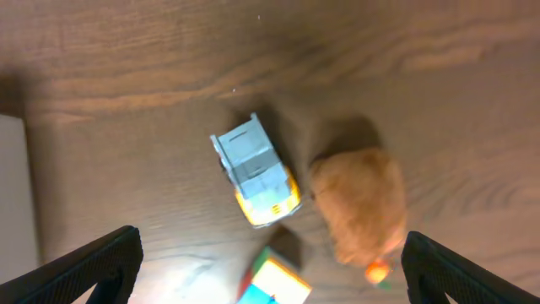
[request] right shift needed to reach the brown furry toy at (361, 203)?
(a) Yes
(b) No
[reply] a
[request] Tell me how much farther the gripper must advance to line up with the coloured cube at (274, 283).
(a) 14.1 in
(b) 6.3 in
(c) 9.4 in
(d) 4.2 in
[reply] d
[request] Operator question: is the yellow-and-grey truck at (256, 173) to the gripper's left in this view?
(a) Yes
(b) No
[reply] a
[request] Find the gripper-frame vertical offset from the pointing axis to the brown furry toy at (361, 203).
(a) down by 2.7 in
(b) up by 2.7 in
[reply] a
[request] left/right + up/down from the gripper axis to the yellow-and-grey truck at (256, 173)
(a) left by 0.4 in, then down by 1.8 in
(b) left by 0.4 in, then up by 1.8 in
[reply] a
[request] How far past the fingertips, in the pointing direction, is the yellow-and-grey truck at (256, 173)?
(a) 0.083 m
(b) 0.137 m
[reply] b
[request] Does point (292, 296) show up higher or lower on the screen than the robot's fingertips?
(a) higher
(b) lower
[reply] b
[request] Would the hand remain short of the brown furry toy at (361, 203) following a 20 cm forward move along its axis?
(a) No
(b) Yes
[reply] a
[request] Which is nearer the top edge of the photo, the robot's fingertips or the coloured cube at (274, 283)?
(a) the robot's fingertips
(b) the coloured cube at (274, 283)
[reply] a
